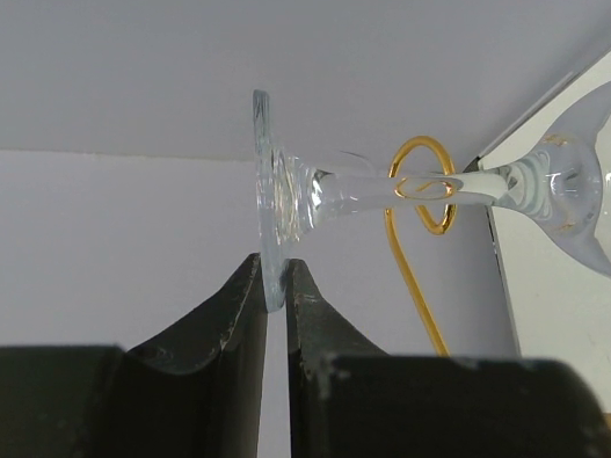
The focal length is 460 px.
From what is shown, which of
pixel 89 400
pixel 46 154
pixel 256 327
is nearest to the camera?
pixel 89 400

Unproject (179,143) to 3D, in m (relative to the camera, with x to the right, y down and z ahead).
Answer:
(-0.151, -0.103, 0.538)

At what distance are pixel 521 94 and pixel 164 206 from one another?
42.3 cm

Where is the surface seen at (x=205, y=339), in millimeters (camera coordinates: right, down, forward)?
(-18, 19, 80)

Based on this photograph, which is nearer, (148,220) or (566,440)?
(566,440)

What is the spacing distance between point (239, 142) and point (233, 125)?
3.6 cm

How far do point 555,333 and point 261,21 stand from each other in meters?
0.41

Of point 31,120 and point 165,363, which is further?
point 31,120

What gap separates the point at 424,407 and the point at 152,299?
0.51 m

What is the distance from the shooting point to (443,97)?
0.49 m

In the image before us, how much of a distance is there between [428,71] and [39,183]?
1.464ft

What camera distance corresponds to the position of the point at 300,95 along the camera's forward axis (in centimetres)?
47.3

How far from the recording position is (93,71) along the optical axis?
1.358ft

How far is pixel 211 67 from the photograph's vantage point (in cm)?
42.5

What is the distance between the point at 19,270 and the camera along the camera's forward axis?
1.563 ft

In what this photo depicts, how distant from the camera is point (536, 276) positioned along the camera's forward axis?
1.629ft

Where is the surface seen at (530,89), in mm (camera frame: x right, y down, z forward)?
(242, -150, 489)

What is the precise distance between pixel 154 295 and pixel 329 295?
20.3cm

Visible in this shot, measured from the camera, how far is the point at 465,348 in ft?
1.87

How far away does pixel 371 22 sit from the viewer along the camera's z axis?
1.266 feet

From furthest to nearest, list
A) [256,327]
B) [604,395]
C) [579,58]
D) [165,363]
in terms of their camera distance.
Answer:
1. [579,58]
2. [604,395]
3. [256,327]
4. [165,363]

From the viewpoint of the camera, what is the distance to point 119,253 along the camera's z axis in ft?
1.67

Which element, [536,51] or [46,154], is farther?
[46,154]
